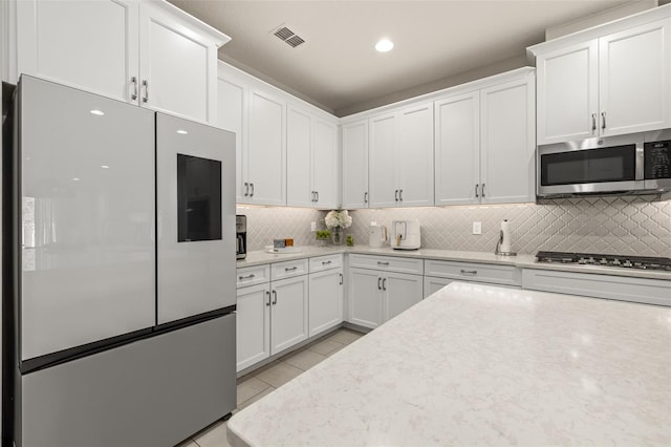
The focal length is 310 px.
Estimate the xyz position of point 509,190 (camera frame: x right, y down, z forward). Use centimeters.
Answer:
(154, -29, 272)

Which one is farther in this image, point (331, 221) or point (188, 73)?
point (331, 221)

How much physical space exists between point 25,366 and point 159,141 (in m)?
1.11

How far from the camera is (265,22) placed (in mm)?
2418

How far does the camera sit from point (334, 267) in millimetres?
3283

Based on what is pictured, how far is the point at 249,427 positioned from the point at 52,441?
1457 mm

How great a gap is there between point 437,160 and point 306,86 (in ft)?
5.72

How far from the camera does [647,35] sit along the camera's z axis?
2141 millimetres

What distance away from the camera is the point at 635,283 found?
196 cm

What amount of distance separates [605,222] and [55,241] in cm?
362

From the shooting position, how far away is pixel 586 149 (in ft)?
7.59

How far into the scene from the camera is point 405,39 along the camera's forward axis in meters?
2.64

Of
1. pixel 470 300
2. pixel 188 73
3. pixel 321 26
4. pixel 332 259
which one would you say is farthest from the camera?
pixel 332 259

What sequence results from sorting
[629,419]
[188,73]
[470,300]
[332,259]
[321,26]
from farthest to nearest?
[332,259] > [321,26] > [188,73] > [470,300] > [629,419]

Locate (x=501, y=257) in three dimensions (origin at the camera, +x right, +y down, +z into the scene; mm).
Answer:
(1459, 299, 2693)

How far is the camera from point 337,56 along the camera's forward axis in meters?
2.91

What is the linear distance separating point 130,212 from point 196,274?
0.48m

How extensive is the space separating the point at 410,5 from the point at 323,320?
9.22 ft

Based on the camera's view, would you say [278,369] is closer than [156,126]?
No

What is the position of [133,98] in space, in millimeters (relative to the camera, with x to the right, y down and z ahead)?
(-1102, -684, 1676)

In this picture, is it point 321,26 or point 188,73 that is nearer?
point 188,73

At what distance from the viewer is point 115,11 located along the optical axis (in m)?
1.62

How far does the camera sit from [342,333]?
11.1ft
